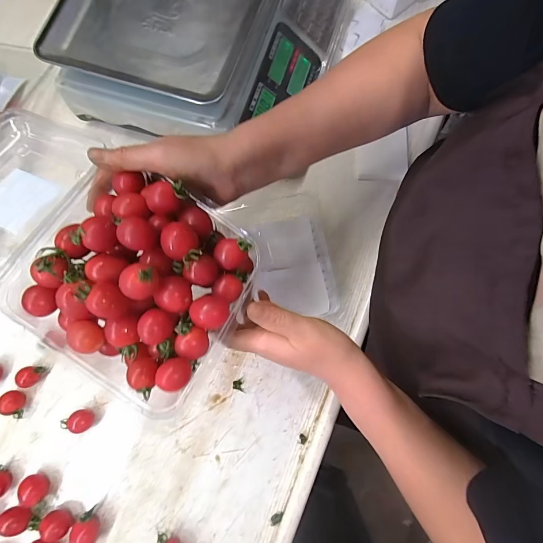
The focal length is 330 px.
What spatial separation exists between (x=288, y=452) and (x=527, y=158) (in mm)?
401

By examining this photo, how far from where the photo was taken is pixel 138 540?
1.371ft

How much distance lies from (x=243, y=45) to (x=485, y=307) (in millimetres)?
402

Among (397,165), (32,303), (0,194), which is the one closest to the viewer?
(32,303)

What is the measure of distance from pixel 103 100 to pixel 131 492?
500 mm

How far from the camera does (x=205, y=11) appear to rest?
0.40 m

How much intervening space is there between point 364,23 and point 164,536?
791 mm

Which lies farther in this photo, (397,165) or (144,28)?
(397,165)

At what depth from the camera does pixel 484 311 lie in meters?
0.20

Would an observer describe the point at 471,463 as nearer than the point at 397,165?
Yes

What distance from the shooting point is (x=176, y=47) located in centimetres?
39.2

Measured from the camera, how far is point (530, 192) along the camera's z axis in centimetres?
19.7

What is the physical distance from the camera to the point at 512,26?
22.5 centimetres

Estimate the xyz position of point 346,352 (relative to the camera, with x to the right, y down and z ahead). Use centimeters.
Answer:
(6.9, 7.2, 29.5)

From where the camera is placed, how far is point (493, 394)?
0.21 meters

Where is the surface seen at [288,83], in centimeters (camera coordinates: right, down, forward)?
(2.6, -26.4, 45.0)

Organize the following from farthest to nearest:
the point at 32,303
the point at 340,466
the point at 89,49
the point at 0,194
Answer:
1. the point at 340,466
2. the point at 89,49
3. the point at 0,194
4. the point at 32,303

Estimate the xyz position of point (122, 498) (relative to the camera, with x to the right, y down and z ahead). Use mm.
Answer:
(-183, 280, 423)

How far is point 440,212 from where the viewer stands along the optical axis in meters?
0.26

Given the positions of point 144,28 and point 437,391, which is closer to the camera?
point 437,391

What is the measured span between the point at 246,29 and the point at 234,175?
241 mm

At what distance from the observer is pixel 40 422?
0.45m

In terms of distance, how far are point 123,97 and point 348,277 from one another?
380 millimetres
